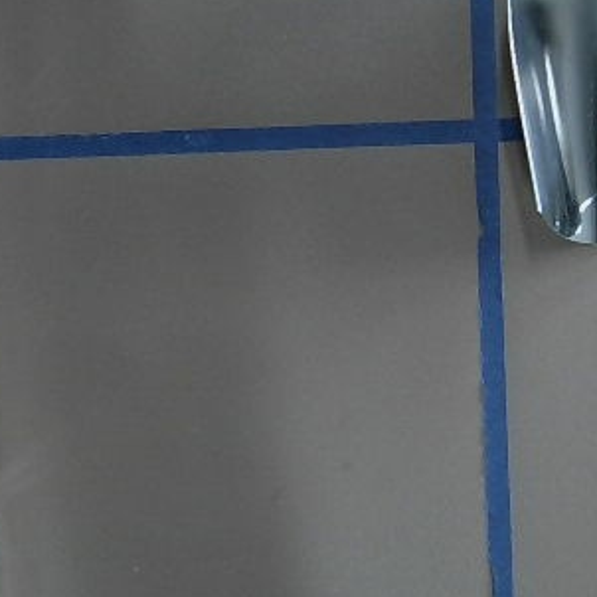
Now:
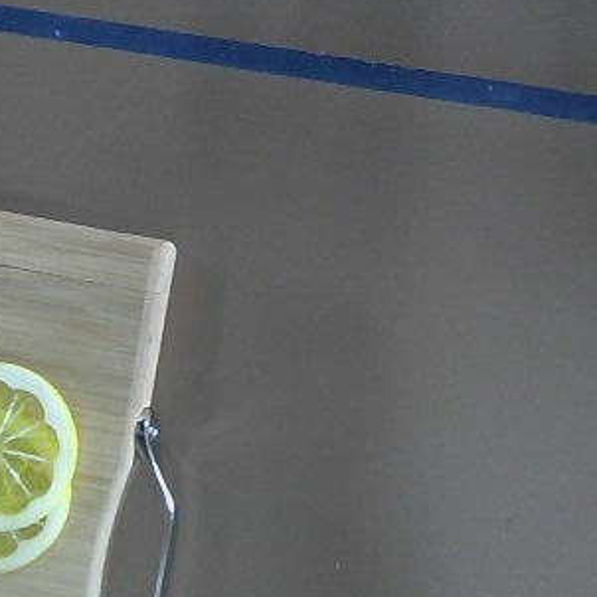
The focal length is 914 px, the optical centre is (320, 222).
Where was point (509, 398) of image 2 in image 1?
[253, 393]
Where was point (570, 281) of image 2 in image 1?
[284, 285]
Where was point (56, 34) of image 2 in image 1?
out of view
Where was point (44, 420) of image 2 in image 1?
out of view
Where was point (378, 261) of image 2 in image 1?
[122, 301]
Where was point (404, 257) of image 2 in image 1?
[143, 293]
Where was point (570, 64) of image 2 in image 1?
[248, 105]
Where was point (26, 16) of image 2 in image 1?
out of view
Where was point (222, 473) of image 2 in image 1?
[23, 511]
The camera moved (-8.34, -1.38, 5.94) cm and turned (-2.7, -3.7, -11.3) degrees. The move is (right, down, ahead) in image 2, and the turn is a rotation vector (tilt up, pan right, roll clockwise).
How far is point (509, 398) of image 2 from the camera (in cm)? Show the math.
Same point in image 1: (253, 393)
Lens distortion: small
Without the rotation = (253, 393) rotated by (2.7, 3.7, 11.3) degrees = (284, 338)
Shift in x = 284 − 509 = -225 px
Pixels from centre = 284 − 320 = -36 px
Depth = (focal length × move right − pixels from centre × move ahead) / shift = (914 × (-8.34) − (-36) × 5.94) / (-225) = (-7622.76 − (-213.84)) / (-225) = -7408.92 / (-225) = 32.9 cm
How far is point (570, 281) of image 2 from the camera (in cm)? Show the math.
Same point in image 1: (284, 285)
Lens distortion: small
Without the rotation = (284, 285) rotated by (2.7, 3.7, 11.3) degrees = (335, 240)
Shift in x = 335 − 570 = -235 px
Pixels from centre = 335 − 320 = 15 px
Depth = (focal length × move right − pixels from centre × move ahead) / shift = (914 × (-8.34) − 15 × 5.94) / (-235) = (-7622.76 − 89.1) / (-235) = -7711.86 / (-235) = 32.8 cm
